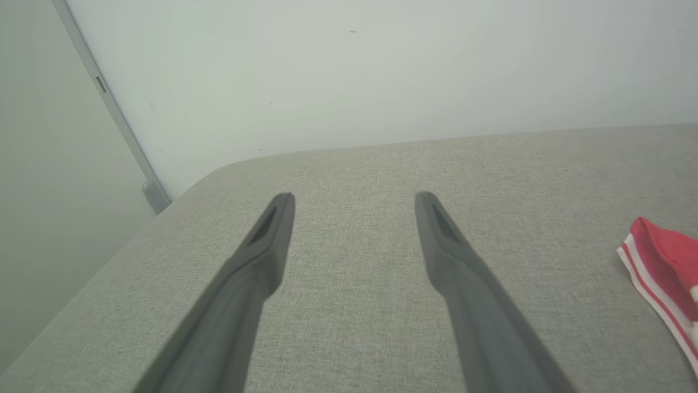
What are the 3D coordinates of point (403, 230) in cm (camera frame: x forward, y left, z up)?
(29.7, -5.4, -3.3)

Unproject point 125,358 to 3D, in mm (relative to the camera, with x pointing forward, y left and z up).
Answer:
(250, 178, -129)

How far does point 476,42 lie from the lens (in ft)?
1.786

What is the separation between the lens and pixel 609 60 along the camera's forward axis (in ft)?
1.692

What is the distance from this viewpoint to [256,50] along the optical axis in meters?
0.634

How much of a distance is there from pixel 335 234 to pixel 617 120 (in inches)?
25.70

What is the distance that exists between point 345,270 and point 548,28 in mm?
573

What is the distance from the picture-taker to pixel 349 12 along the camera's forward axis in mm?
558

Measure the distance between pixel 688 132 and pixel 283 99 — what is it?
69.8 centimetres

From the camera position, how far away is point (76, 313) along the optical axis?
12.36 inches

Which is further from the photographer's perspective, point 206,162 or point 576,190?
point 206,162

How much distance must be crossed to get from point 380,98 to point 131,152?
2.212 ft

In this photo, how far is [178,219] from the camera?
42.3cm

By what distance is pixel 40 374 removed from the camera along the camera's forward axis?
0.850ft

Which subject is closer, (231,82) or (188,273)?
(188,273)

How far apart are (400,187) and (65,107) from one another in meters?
0.768

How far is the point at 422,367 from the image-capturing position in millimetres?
197

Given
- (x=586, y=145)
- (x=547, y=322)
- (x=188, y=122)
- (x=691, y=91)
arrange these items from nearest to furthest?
(x=547, y=322)
(x=586, y=145)
(x=691, y=91)
(x=188, y=122)

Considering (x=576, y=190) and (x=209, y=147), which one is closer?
(x=576, y=190)

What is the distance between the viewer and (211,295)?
0.069m

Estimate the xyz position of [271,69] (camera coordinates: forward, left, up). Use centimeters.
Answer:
(65.1, 16.7, 27.4)

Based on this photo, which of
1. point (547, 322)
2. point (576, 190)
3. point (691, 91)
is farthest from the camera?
point (691, 91)

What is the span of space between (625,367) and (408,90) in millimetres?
557
